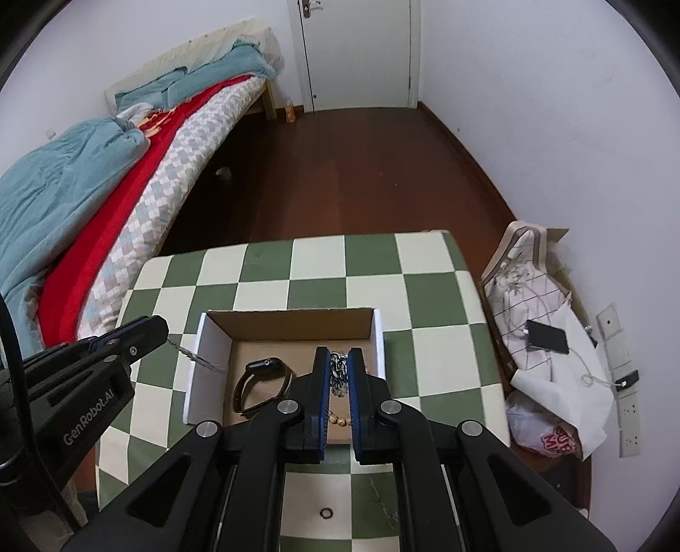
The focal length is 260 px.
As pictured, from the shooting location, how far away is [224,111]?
0.864m

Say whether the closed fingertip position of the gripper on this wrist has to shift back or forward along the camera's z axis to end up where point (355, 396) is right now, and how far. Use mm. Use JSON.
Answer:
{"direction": "back", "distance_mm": 46}

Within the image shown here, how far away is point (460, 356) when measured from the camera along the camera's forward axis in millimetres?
279

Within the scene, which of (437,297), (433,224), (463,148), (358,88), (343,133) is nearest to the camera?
(437,297)

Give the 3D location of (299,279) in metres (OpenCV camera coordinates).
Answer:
(-0.052, -0.012, 0.354)

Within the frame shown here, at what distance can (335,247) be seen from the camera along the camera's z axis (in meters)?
0.380

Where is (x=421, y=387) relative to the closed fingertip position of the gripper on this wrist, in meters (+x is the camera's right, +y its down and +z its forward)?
(0.091, 0.072, 0.136)

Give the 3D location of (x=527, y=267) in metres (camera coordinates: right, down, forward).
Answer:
(0.542, -0.060, 0.608)

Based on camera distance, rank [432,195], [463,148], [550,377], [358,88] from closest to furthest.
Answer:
[550,377]
[432,195]
[463,148]
[358,88]

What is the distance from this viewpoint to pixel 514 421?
1.733 ft

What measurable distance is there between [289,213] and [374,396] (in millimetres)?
1109

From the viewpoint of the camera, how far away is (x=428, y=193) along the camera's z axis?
1.129 m

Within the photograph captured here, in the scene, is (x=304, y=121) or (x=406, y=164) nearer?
(x=406, y=164)

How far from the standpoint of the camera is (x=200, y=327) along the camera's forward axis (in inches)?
9.54

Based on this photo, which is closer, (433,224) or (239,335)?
(239,335)

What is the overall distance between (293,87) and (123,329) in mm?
2207

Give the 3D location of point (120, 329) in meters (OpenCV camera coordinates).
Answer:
(-0.131, 0.025, 0.115)

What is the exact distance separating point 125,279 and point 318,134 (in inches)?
60.72

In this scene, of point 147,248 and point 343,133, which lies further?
point 343,133

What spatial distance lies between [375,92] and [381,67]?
0.243 meters

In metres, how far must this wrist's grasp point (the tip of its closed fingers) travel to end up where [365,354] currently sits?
0.168

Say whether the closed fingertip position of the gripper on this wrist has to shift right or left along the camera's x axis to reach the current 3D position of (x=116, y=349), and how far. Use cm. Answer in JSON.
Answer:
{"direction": "left", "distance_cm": 11.0}

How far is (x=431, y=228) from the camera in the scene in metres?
1.005

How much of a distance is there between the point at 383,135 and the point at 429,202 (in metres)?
0.731

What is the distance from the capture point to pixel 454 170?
1233 mm

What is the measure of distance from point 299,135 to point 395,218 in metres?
1.038

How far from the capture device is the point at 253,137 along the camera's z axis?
5.300ft
